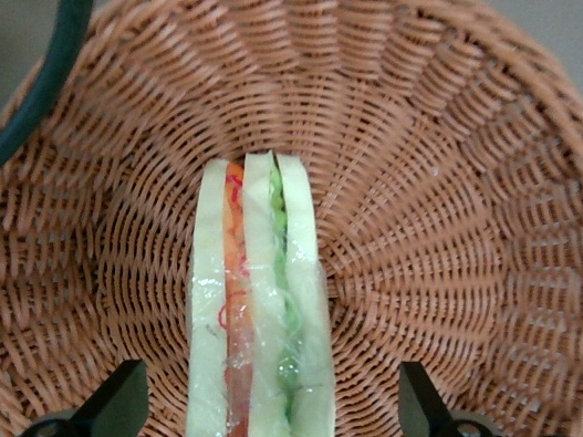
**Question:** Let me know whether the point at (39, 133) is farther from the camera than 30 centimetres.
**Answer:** No

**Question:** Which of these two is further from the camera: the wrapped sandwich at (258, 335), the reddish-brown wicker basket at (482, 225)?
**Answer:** The reddish-brown wicker basket

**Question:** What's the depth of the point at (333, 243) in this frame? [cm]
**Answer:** Around 21.8 centimetres

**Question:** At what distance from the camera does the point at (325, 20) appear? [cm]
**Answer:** Around 18.7 centimetres

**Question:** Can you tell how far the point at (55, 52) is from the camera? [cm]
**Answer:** Around 17.8 centimetres

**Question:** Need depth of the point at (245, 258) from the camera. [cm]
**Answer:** Around 16.5 centimetres

